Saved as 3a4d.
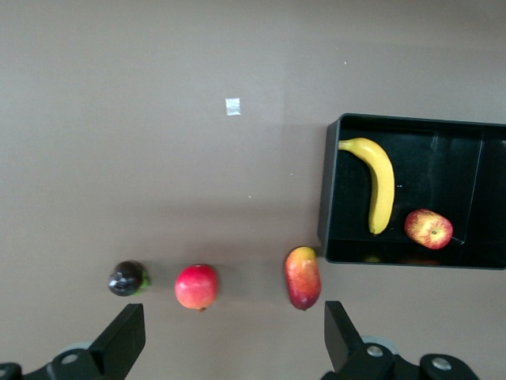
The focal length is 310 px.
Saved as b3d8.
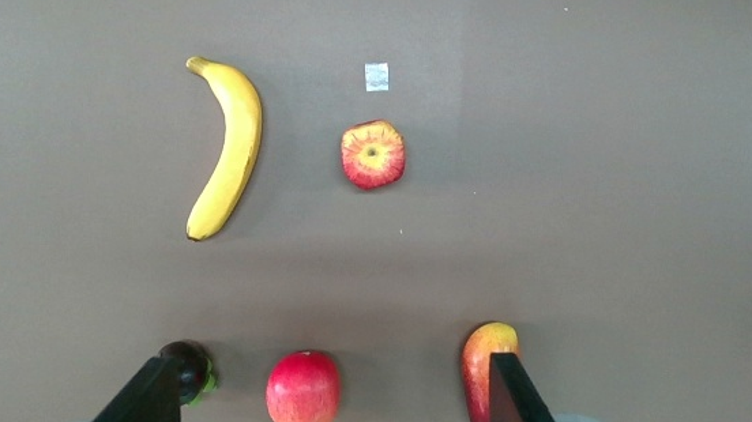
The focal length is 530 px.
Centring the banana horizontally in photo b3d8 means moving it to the right.
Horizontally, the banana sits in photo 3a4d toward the right.
